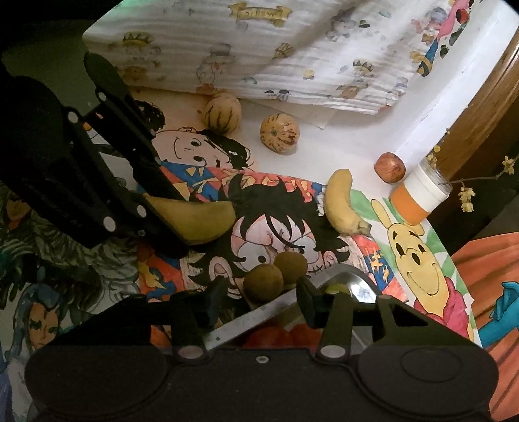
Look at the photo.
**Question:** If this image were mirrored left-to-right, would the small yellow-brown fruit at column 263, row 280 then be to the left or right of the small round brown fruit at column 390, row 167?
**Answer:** right

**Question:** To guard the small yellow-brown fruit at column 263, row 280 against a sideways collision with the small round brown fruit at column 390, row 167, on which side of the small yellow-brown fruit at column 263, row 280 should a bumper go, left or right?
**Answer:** right

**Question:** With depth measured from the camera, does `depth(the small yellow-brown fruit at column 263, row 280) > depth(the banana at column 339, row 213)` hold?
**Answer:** no

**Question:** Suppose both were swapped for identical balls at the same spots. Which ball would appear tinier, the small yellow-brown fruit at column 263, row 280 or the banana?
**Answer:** the banana

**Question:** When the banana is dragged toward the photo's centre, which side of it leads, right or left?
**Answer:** left

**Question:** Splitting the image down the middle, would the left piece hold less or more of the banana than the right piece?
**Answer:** less

